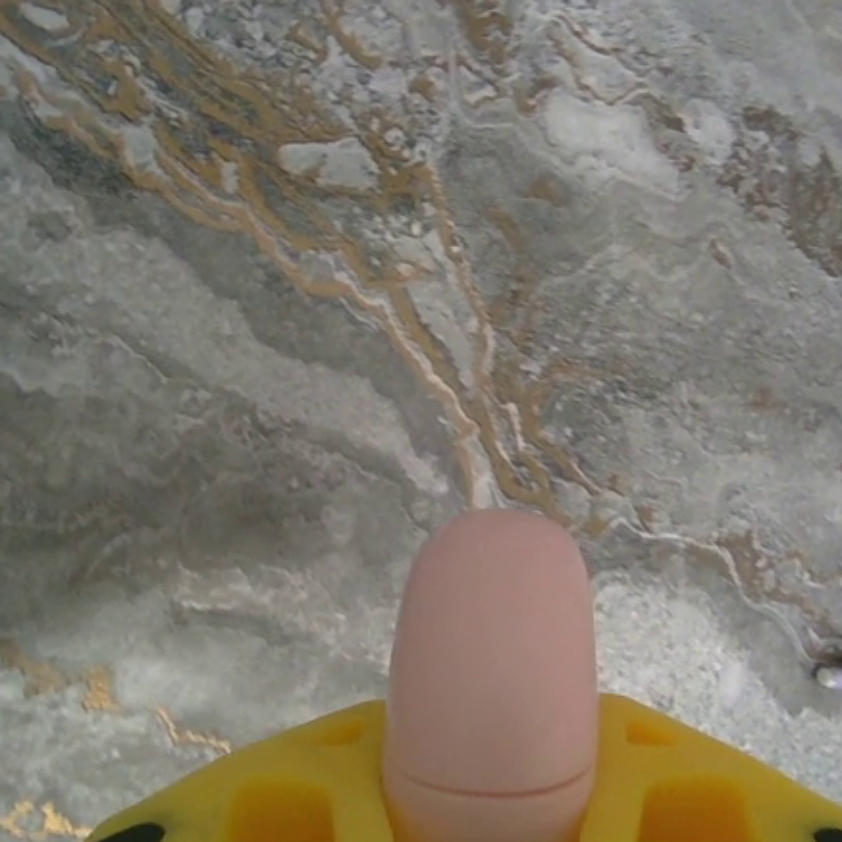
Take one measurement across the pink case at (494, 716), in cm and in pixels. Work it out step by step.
True size: about 1.9 cm
Opposite edges: (386, 716), (598, 716)
Size in the image = 598 - 386 = 212 px
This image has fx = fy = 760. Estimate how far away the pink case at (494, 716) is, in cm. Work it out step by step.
Depth = focal length * true size / size in the image = 760 * 1.9 / 212 = 6.8 cm
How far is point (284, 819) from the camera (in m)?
0.070
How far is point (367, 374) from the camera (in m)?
0.127
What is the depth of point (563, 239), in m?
0.148
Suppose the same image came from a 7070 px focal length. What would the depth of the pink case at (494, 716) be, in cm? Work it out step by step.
Depth = focal length * true size / size in the image = 7070 * 1.9 / 212 = 63.4 cm
